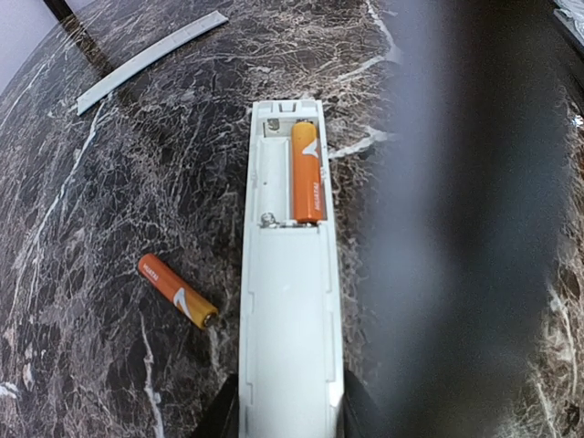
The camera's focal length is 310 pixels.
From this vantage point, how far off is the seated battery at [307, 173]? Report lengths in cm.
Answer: 10.6cm
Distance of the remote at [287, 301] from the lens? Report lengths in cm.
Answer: 8.7cm
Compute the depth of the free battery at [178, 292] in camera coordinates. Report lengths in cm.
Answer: 11.7cm
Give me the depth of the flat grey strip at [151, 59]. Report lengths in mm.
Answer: 219mm
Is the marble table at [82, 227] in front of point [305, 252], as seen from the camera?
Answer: Nope
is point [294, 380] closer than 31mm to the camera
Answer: Nope
